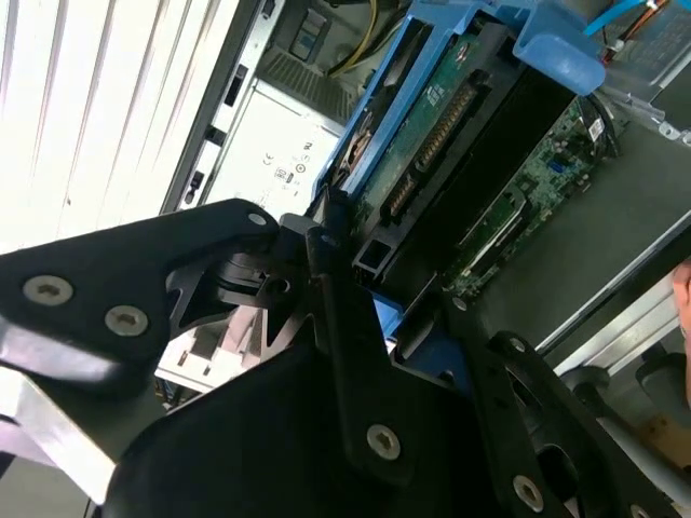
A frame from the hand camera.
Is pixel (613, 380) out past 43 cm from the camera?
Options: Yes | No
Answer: Yes
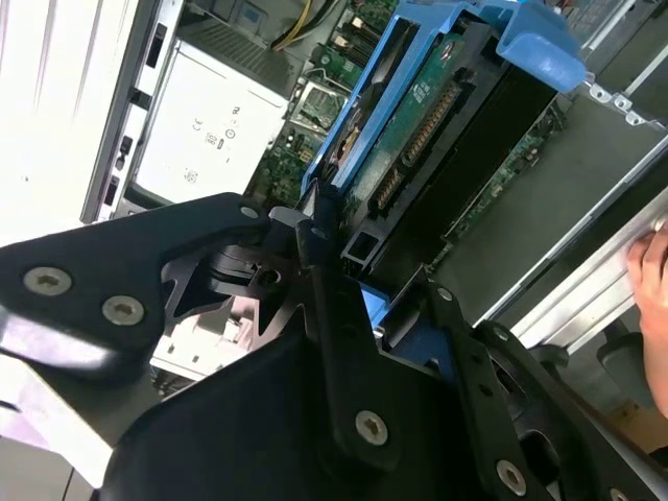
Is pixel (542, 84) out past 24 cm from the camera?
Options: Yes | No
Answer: No
